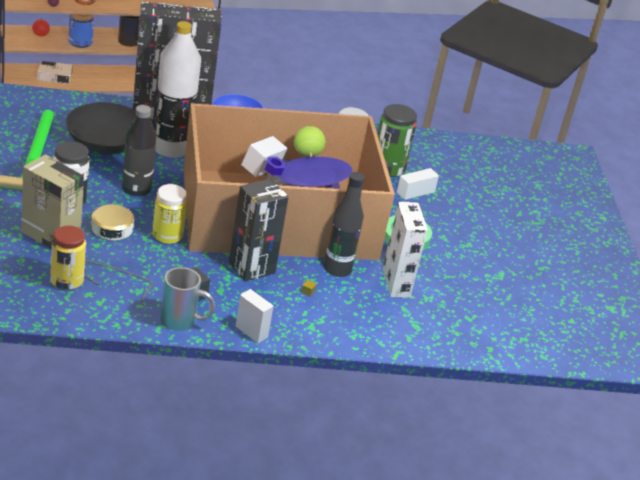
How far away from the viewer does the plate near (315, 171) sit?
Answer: 2.74 meters
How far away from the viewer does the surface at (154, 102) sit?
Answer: 2.95 meters
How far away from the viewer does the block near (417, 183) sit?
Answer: 2.90 meters
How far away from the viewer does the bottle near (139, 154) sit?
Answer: 2.69 meters
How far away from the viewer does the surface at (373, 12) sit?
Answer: 5.42 meters
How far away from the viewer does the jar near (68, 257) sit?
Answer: 2.43 meters
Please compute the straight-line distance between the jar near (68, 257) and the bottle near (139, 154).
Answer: 0.36 meters
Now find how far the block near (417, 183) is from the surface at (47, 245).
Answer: 0.84 meters
